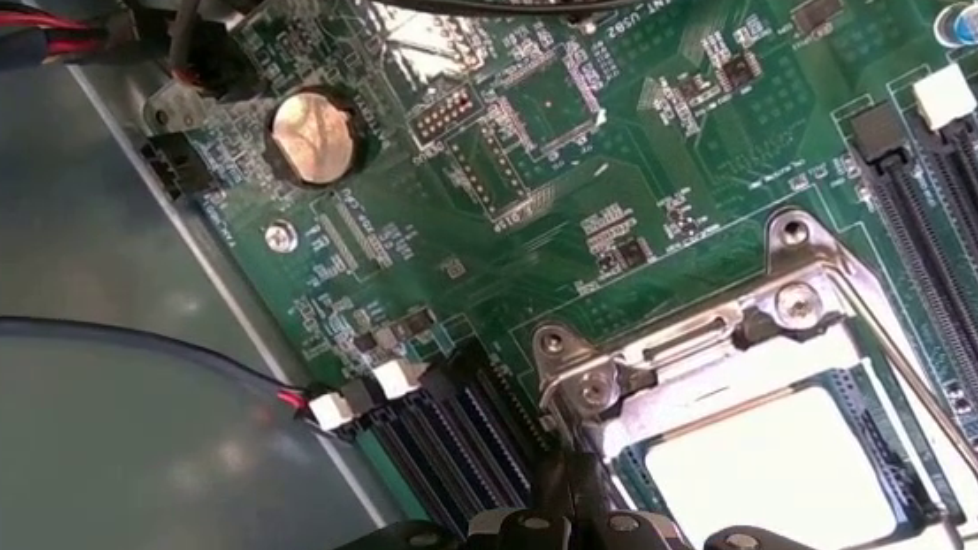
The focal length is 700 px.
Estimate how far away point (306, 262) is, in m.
0.171
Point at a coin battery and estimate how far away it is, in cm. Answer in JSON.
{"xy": [312, 137], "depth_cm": 15.3}
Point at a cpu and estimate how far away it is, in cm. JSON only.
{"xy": [775, 469], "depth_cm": 14.8}
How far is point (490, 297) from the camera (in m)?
0.161
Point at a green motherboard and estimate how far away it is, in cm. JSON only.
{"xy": [529, 122], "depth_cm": 14.5}
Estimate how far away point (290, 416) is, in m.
0.174
